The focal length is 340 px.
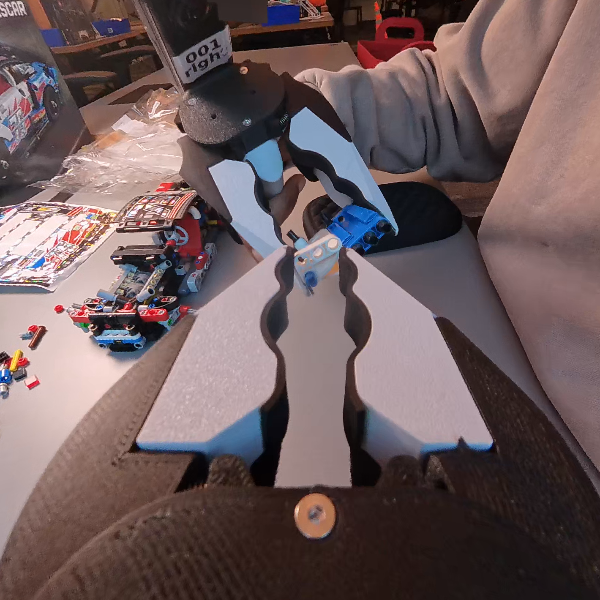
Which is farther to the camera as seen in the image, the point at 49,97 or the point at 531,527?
the point at 49,97

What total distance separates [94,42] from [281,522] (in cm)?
351.9

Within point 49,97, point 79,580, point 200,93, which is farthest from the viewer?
point 49,97

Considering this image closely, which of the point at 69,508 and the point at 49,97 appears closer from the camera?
the point at 69,508

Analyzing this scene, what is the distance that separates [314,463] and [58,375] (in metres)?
0.226

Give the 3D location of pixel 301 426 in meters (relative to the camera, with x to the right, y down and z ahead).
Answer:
(0.002, 0.086, 0.239)

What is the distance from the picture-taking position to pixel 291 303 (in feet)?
1.084

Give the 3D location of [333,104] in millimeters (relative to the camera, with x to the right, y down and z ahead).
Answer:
(34, -191, 319)

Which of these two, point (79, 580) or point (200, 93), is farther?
point (200, 93)

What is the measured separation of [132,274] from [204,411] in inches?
11.91

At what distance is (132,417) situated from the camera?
0.071m

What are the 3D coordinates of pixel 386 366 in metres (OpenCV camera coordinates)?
(0.021, 0.015, 0.080)

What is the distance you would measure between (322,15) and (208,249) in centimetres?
292.7

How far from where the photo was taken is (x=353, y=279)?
114mm

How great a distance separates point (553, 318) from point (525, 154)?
0.128m

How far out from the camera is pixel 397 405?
71 mm

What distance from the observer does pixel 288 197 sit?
26.9cm

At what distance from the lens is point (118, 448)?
0.066 meters

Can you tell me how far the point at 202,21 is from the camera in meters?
0.180

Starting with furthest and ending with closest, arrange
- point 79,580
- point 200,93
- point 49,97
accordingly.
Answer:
point 49,97 > point 200,93 > point 79,580

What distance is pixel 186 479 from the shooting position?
0.202 feet

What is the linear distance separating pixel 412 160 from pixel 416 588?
39.9cm

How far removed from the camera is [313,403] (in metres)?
0.252
